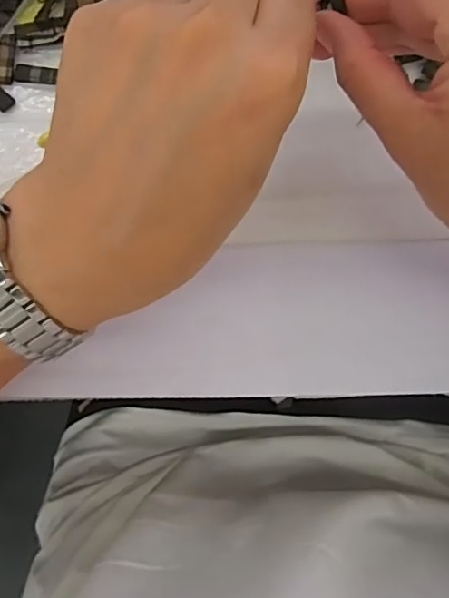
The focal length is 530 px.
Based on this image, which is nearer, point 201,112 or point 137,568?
point 201,112

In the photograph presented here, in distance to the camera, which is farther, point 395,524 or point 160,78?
point 395,524

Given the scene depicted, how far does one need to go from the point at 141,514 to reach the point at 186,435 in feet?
0.38

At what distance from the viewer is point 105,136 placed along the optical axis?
6.64 inches

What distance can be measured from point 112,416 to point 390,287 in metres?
0.29

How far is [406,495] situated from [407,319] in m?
0.17

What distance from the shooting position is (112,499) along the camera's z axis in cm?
43.7

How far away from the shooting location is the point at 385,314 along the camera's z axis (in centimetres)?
29.1

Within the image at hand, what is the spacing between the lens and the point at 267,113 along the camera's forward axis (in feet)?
0.53

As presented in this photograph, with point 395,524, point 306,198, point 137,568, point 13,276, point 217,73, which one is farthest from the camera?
point 395,524

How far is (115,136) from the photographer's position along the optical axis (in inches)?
6.59

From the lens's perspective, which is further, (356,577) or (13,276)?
(356,577)

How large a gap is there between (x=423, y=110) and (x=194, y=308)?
0.492ft

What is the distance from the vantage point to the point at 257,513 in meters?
0.36

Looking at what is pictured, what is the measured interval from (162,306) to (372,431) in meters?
0.26

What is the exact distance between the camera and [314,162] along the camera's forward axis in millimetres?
284

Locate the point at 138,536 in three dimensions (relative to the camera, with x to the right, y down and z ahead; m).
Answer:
(-0.053, 0.143, 0.345)

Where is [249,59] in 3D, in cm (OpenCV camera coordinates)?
(0.8, -7.3, 15.3)

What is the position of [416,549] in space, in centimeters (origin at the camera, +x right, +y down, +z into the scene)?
(11.3, 14.5, 33.7)

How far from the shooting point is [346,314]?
0.964 feet

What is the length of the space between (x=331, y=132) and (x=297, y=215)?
1.92 inches

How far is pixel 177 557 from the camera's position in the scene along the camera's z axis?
32.3cm

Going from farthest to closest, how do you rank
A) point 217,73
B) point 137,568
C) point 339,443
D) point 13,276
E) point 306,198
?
point 339,443, point 137,568, point 306,198, point 13,276, point 217,73
